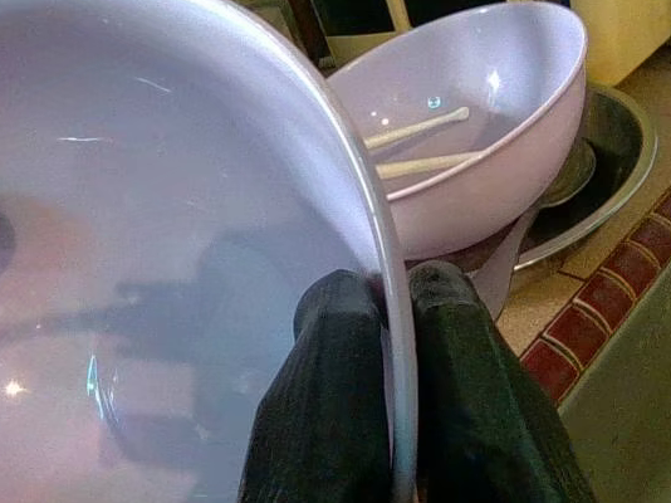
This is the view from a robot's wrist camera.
In this picture, how far from the camera is pixel x=209, y=433, in m? Number only.
Answer: 0.125
Distance from camera: which is greater, pixel x=620, y=166 or pixel x=52, y=342?
Answer: pixel x=620, y=166
Camera-wise, the steel dish at x=600, y=165 or pixel x=583, y=370, which is closer?
Answer: pixel x=583, y=370
Measured from the camera, is pixel x=128, y=470 farther than pixel x=343, y=292? Yes or no?
Answer: yes
